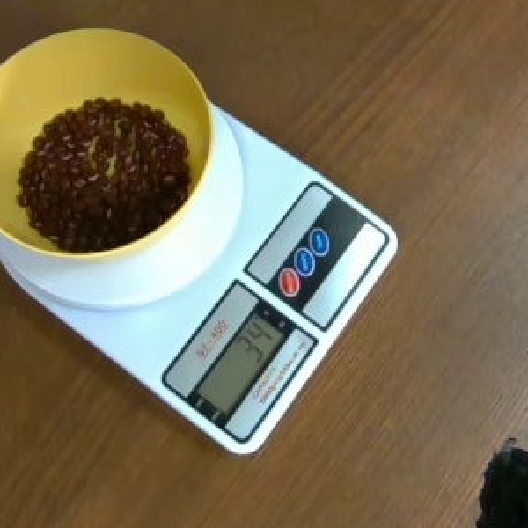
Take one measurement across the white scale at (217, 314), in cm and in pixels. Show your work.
Actual size ≈ 15.1 cm
Edge pixels: (111, 356), (271, 143)
Size in pixels = √((271 − 111)² + (356 − 143)²) = 266 px
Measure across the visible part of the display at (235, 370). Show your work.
Actual size ≈ 5.1 cm
Edge pixels: (212, 402), (270, 325)
Size in pixels = √((270 − 212)² + (402 − 325)²) = 96 px
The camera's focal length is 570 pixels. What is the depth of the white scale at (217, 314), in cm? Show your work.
Distance from the camera = focal length × actual size / size in pixels = 570 × 15.1 / 266 = 32.4 cm
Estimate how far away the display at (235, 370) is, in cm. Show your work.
Distance from the camera = focal length × actual size / size in pixels = 570 × 5.1 / 96 = 30.3 cm
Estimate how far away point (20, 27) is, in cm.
39.0
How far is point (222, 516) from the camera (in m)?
0.30
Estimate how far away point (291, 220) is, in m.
0.32
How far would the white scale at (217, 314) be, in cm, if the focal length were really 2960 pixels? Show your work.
Distance from the camera = focal length × actual size / size in pixels = 2960 × 15.1 / 266 = 168.0 cm
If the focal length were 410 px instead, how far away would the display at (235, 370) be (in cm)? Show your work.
Distance from the camera = focal length × actual size / size in pixels = 410 × 5.1 / 96 = 21.8 cm
